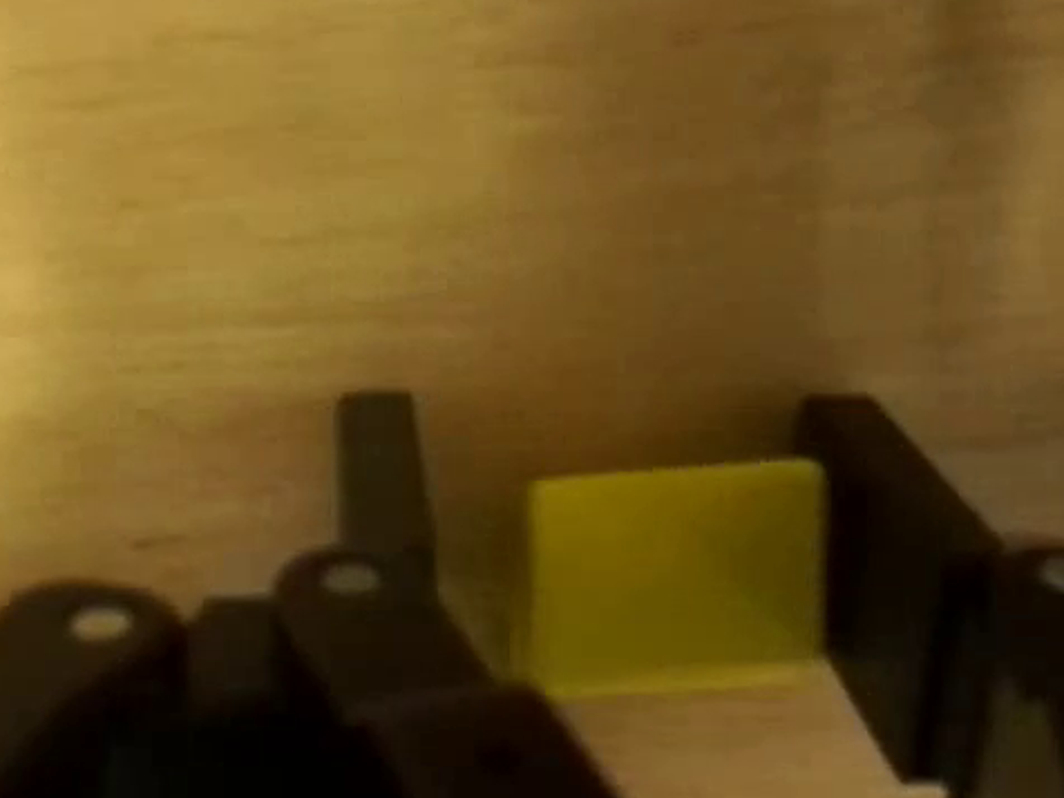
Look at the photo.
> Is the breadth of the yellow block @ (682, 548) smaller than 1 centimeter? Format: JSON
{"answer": false}
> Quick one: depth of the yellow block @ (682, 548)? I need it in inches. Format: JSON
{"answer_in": 6.0}
